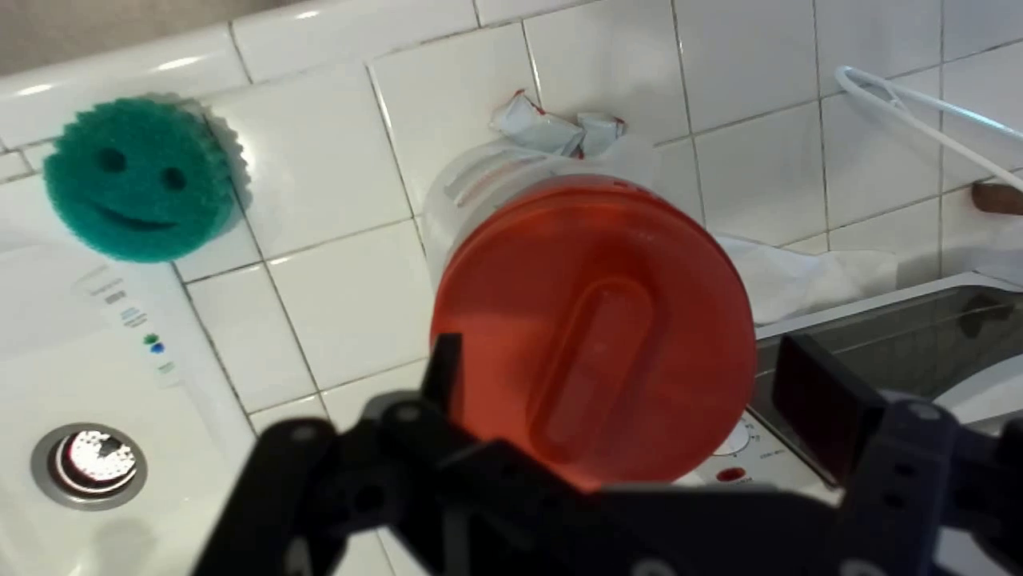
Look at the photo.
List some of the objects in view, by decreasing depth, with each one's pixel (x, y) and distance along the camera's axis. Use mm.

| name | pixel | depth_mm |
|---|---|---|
| white sink | [85, 336] | 588 |
| white paper towel | [779, 284] | 491 |
| white plastic hanger | [849, 78] | 466 |
| crumpled white wrapper | [601, 130] | 432 |
| crumpled white wrapper | [530, 127] | 419 |
| green smiley sponge | [138, 180] | 352 |
| clear container with red lid | [608, 337] | 192 |

